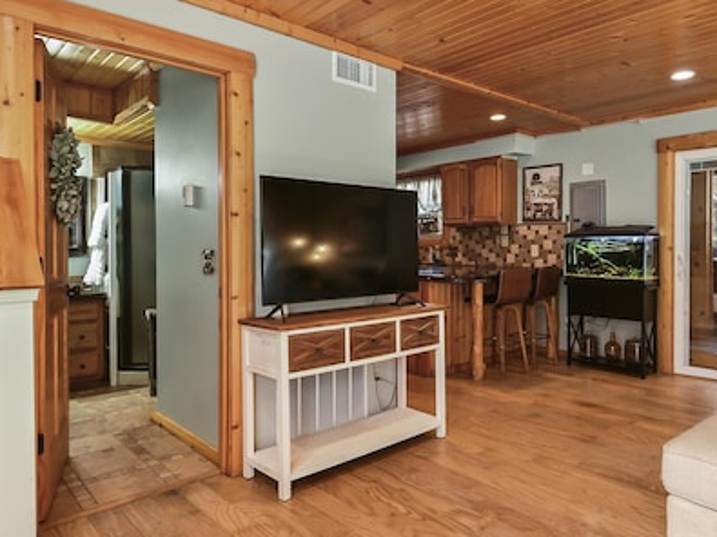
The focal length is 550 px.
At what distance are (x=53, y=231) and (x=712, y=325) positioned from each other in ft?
16.6

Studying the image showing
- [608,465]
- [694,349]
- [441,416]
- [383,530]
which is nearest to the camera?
[383,530]

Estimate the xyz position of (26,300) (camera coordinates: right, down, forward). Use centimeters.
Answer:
(-100, 10, 175)

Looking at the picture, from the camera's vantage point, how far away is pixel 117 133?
5191 mm

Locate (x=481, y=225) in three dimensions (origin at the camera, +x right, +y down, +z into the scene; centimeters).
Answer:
(148, -49, 643)

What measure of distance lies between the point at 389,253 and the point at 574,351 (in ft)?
10.4

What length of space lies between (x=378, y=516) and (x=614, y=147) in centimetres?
442

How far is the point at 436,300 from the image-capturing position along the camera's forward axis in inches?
196

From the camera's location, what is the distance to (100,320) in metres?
4.82

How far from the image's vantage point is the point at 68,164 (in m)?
2.63

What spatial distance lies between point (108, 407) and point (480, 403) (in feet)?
8.97

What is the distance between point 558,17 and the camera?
298 cm

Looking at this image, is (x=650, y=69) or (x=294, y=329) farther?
(x=650, y=69)

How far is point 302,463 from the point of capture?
262cm

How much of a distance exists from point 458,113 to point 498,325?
2.03m

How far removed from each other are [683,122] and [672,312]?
67.0 inches

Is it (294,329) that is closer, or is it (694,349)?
(294,329)

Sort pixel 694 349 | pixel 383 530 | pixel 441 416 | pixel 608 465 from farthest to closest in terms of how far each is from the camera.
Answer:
1. pixel 694 349
2. pixel 441 416
3. pixel 608 465
4. pixel 383 530

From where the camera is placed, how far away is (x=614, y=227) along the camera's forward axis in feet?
16.5

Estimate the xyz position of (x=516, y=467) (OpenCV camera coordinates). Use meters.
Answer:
(0.83, 1.05, 2.77)

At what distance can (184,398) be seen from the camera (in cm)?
335

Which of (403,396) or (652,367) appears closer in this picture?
(403,396)

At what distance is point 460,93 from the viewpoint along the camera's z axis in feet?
14.4
